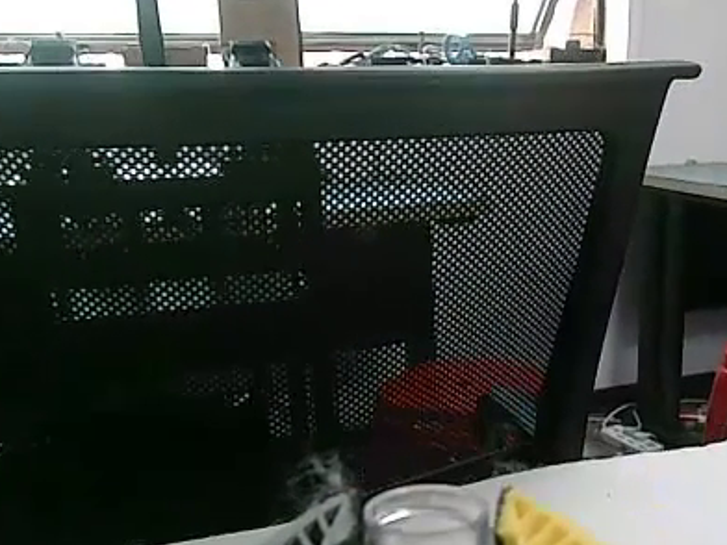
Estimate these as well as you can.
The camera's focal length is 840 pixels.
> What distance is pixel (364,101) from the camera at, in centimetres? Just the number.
37.9
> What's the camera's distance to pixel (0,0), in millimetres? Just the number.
1914
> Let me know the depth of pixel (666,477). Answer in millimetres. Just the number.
342
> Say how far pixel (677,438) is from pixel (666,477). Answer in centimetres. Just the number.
187.8
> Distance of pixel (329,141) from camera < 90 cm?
yes
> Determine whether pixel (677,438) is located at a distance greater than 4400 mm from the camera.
no
